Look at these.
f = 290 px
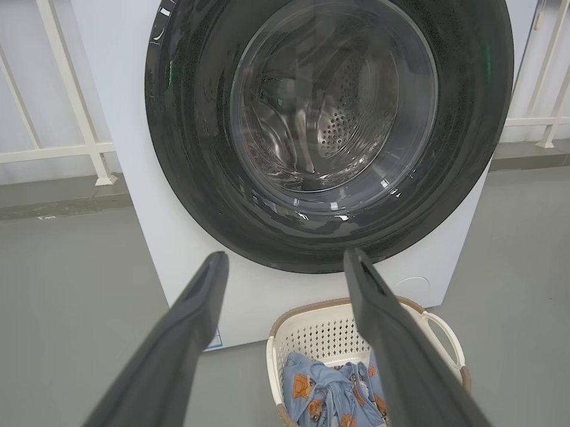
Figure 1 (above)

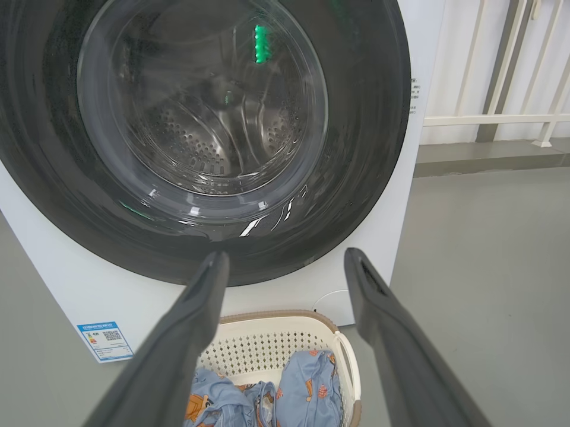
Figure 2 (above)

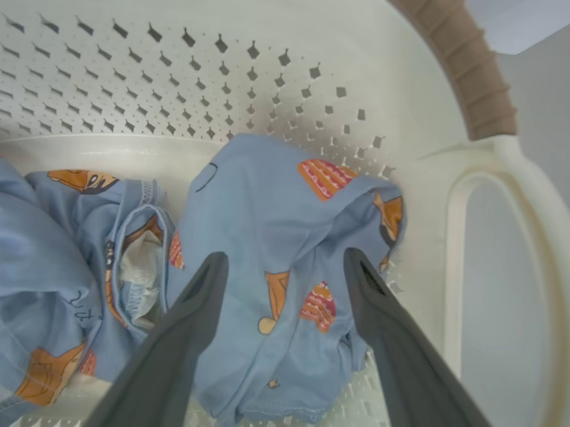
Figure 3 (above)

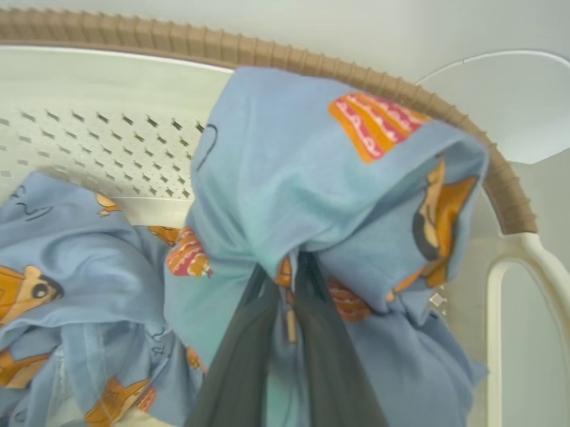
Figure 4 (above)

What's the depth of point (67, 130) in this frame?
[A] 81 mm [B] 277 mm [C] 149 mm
[C] 149 mm
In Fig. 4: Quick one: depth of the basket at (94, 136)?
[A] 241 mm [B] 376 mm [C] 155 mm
[C] 155 mm
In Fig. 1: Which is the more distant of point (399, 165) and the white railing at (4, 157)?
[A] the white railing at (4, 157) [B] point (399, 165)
[A] the white railing at (4, 157)
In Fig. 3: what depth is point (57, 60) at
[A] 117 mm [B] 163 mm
[A] 117 mm
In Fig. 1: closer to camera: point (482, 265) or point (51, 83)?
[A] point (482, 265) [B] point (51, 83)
[A] point (482, 265)
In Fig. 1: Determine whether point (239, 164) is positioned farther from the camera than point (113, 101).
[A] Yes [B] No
[A] Yes
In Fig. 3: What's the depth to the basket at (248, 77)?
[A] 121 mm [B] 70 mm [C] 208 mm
[A] 121 mm
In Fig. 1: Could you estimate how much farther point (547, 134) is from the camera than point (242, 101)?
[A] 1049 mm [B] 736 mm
[A] 1049 mm
